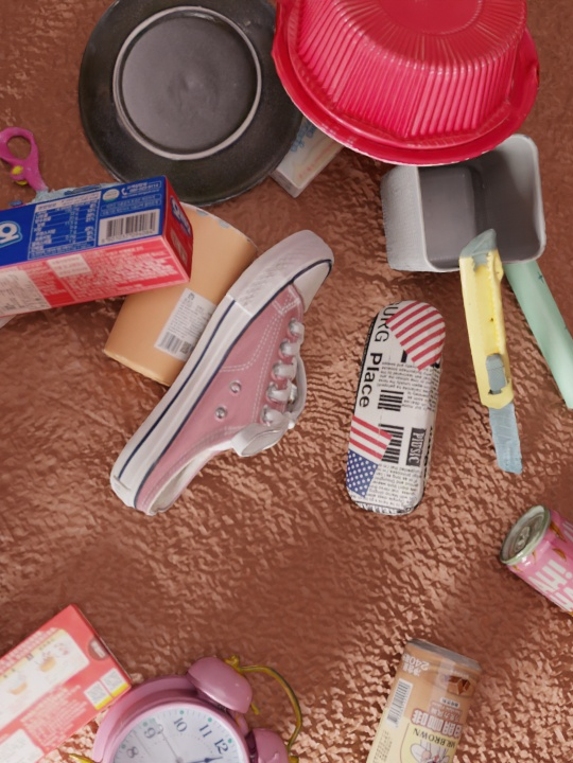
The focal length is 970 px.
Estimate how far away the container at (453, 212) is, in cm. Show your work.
Edges: (380, 200), (543, 200)
Physical span ~ 12.2 cm
Span in pixels = 543 - 380 = 163 px
Depth = focal length * physical span / span in pixels = 970 * 12.2 / 163 = 72.6 cm
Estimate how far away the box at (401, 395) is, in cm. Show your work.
Edges: (411, 300), (379, 513)
Physical span ~ 16.1 cm
Span in pixels = sqrt((411 - 379)**2 + (513 - 300)**2) = 215 px
Depth = focal length * physical span / span in pixels = 970 * 16.1 / 215 = 72.6 cm
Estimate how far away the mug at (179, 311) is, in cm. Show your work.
Edges: (225, 221), (135, 371)
Physical span ~ 13.0 cm
Span in pixels = sqrt((225 - 135)**2 + (371 - 221)**2) = 175 px
Depth = focal length * physical span / span in pixels = 970 * 13.0 / 175 = 72.1 cm
